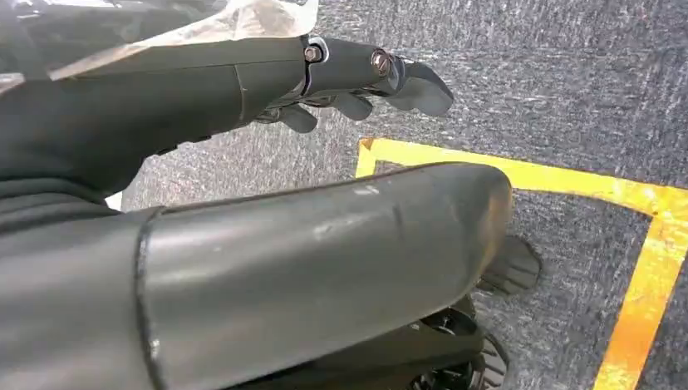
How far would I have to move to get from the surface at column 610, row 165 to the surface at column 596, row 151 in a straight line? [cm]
My estimate is 2.6 centimetres.
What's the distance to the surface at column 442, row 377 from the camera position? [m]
Roughly 0.234 metres from the viewpoint.
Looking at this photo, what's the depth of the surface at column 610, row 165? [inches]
Roughly 19.4 inches.
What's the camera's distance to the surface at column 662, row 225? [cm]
The camera is 46.0 centimetres from the surface at column 662, row 225.
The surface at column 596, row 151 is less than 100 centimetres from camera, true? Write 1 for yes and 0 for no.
1
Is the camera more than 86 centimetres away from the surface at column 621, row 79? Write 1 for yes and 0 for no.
0
